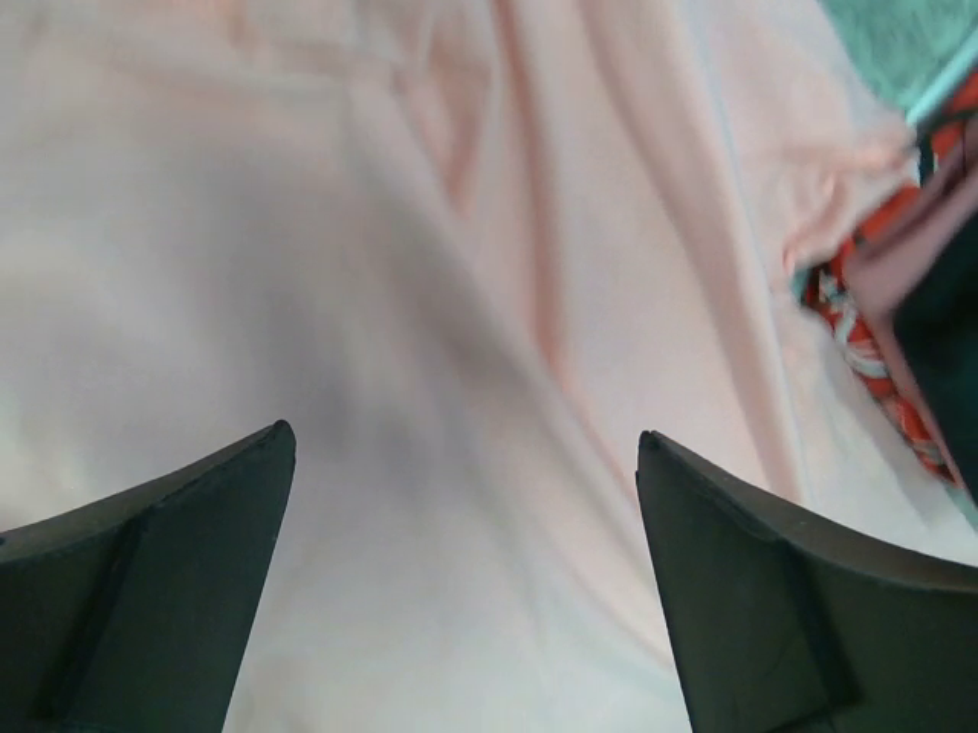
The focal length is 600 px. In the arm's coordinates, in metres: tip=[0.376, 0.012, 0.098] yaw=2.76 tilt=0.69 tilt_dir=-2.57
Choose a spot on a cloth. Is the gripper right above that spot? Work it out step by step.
Cloth: pixel (466, 237)
Going straight down, the gripper lands at: (373, 348)
Gap right in the picture ≈ 0.037 m
Gap up in the picture ≈ 0.040 m
Picture right, in the arm's axes = (cos(yaw), sin(yaw)) = (cos(2.76), sin(2.76)) = (-0.928, 0.372)
Picture up, in the arm's axes = (-sin(yaw), cos(yaw)) = (-0.372, -0.928)
Move = gap right × picture right + gap up × picture up = 0.037 × (-0.928, 0.372) + 0.040 × (-0.372, -0.928) = (-0.049, -0.023) m
Target = tip + move = (0.376, 0.012) + (-0.049, -0.023) = (0.327, -0.011) m
Distance to move = √((-0.049)² + (-0.023)²) = 0.054 m
Lined up (within 0.02 m)? 0.054 ≥ 0.02, so no
